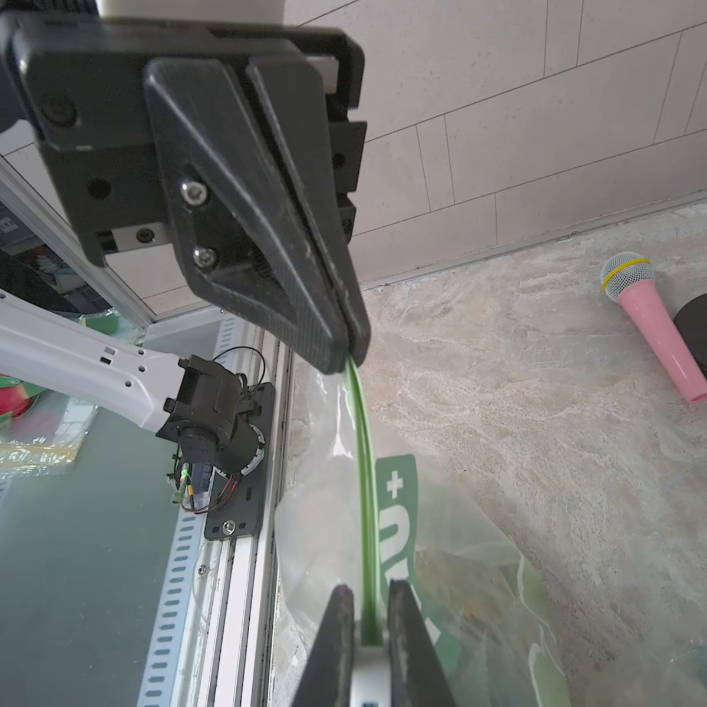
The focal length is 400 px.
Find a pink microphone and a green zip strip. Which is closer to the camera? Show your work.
Pink microphone: pixel (627, 271), depth ≈ 45.0 cm
Green zip strip: pixel (371, 590), depth ≈ 8.1 cm
Compare the depths: 8.1 < 45.0
Closer: green zip strip
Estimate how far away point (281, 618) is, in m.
0.414
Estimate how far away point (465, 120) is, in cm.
52.6
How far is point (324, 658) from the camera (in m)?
0.067
